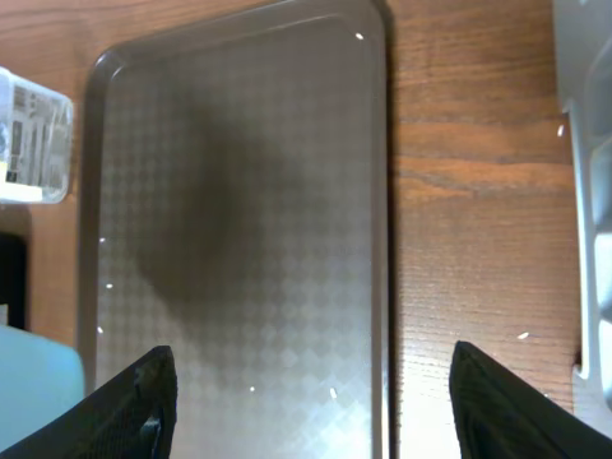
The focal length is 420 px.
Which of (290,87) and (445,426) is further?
(290,87)

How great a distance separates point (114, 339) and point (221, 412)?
13.1 centimetres

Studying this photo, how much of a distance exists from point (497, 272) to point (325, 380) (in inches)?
5.59

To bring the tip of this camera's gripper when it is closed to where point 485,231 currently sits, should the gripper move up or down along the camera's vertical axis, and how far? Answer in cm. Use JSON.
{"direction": "up", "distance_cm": 3.3}

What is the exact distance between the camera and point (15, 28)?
18.96 inches

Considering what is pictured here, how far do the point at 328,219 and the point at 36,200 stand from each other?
0.305 m

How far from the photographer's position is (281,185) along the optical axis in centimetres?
32.6

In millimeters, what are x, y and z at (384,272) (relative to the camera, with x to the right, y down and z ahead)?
(55, 30, 286)

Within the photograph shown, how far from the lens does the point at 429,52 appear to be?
0.937 ft

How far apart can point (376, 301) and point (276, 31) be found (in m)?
0.228

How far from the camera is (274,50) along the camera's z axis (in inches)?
13.17

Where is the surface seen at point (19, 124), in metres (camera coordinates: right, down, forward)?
(-0.260, -0.096, 0.377)

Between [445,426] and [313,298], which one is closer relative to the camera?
[445,426]

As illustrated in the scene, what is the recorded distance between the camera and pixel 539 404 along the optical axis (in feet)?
0.225

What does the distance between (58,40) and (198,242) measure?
0.296m

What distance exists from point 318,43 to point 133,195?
0.216 metres

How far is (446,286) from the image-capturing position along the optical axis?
0.274 meters

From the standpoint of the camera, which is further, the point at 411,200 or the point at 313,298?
the point at 313,298

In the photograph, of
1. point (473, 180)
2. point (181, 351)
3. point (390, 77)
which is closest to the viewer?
point (473, 180)

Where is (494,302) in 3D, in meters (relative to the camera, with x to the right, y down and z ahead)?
(0.120, 0.047, 0.261)

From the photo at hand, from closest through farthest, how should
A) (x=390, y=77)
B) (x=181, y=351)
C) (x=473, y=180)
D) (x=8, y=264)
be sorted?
(x=473, y=180) → (x=390, y=77) → (x=181, y=351) → (x=8, y=264)

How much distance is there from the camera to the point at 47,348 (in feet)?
0.721

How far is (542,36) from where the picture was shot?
0.843 feet

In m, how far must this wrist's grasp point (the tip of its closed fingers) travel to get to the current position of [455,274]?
0.202

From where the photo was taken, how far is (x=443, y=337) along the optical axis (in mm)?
273

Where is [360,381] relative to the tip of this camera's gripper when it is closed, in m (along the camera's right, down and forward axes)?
(0.037, 0.073, 0.196)

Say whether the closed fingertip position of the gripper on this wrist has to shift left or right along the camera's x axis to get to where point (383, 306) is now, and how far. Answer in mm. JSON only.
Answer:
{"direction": "right", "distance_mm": 52}
